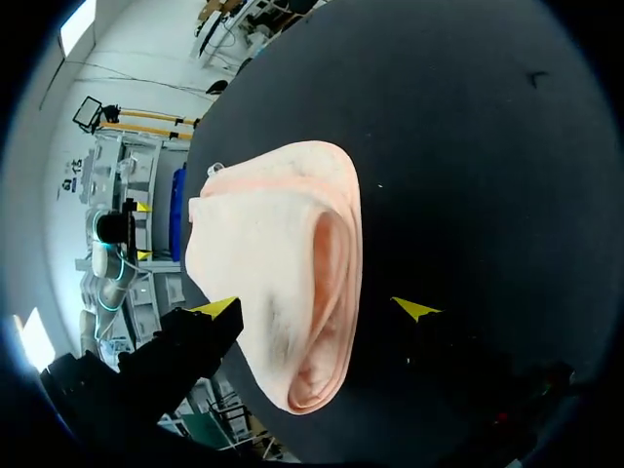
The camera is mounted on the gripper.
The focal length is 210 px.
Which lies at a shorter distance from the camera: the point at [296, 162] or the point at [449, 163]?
the point at [449, 163]
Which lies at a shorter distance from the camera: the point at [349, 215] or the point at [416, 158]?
the point at [416, 158]
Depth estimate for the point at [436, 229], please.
94 mm
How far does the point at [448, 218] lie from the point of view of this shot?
88 mm
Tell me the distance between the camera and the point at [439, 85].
83 mm
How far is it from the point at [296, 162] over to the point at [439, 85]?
124 mm
